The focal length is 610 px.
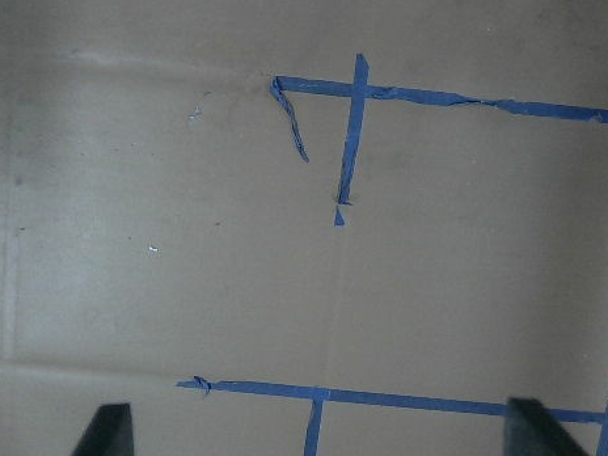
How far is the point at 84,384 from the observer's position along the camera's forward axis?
48.4 centimetres

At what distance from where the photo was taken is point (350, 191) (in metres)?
0.462

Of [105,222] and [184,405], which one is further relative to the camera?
[184,405]

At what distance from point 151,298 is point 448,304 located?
0.232 meters

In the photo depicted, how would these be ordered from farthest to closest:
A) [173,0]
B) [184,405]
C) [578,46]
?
[184,405]
[578,46]
[173,0]

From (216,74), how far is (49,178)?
0.485 feet

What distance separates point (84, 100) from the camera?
43.3 cm

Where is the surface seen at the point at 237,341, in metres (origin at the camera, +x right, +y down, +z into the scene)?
(-0.052, 0.089, 0.484)

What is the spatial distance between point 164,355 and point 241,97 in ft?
0.693

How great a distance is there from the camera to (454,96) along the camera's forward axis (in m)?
0.451

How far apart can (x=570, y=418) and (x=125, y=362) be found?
1.192 feet

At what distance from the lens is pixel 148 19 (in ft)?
1.389

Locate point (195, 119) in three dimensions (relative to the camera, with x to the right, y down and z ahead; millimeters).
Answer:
(-80, -80, 442)

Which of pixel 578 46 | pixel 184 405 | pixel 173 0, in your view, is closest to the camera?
pixel 173 0

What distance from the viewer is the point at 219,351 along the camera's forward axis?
1.590 ft

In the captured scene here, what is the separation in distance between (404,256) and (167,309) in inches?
7.42

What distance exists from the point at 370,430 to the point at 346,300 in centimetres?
11.3

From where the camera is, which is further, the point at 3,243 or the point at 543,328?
the point at 543,328

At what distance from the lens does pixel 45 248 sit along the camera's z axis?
1.497 ft

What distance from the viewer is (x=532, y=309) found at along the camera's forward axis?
0.494m

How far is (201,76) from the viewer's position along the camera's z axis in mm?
435

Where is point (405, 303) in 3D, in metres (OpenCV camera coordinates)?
(0.079, 0.059, 0.486)
